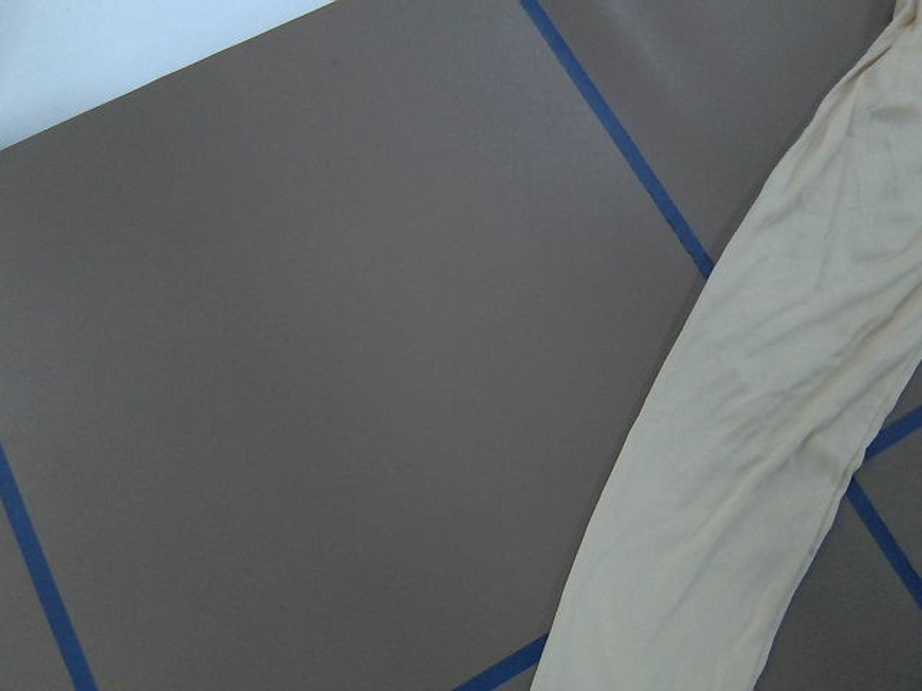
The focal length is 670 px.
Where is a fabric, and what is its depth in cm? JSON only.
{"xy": [795, 353], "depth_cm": 38.0}
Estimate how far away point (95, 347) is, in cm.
37.5
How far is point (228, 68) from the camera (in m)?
0.418
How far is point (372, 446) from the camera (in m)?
0.365
